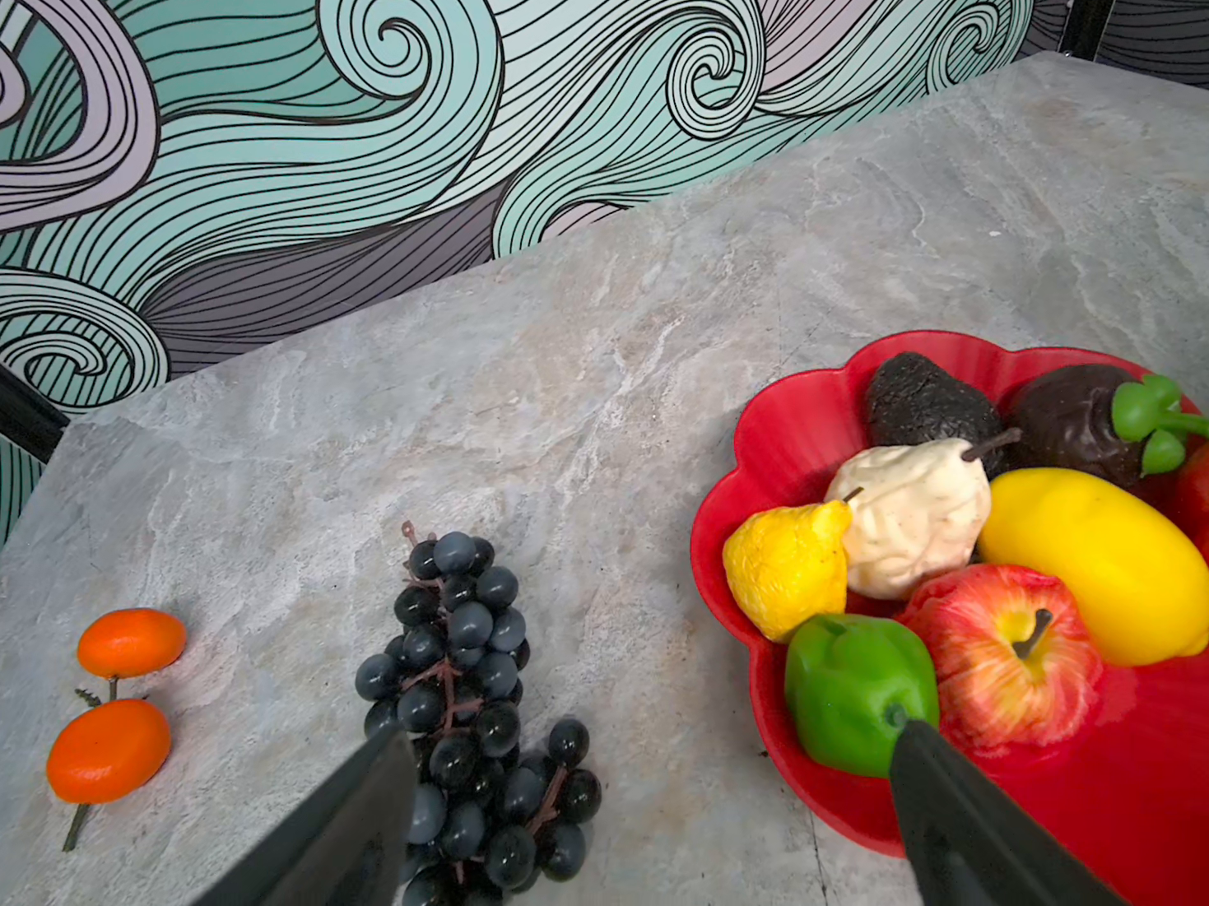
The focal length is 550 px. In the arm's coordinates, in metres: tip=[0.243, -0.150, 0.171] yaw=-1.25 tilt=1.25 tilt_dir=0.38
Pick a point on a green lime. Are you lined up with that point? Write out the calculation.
Green lime: pixel (856, 689)
Where the gripper would land if lowered vertically: (723, 884)
Gap right in the image ~ 0.051 m
Gap up in the image ~ 0.035 m
Image right, in the arm's axes = (cos(yaw), sin(yaw)) = (cos(-1.25), sin(-1.25)) = (0.315, -0.949)
Image up, in the arm's axes = (-sin(yaw), cos(yaw)) = (0.949, 0.315)
Move = gap right * image right + gap up * image up = 0.051 * (0.315, -0.949) + 0.035 * (0.949, 0.315) = (0.049, -0.037) m
Target = tip + move = (0.243, -0.150) + (0.049, -0.037) = (0.292, -0.187) m
Length of the move = sqrt(0.049**2 + (-0.037)**2) = 0.061 m
Lined up (within 0.02 m)? 0.061 >= 0.02, so no
